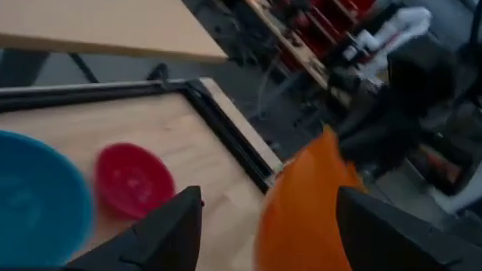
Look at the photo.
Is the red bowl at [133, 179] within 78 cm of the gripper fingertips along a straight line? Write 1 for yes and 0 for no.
1
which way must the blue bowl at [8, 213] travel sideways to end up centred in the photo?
Right
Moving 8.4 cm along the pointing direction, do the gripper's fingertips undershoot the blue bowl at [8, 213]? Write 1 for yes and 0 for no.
1
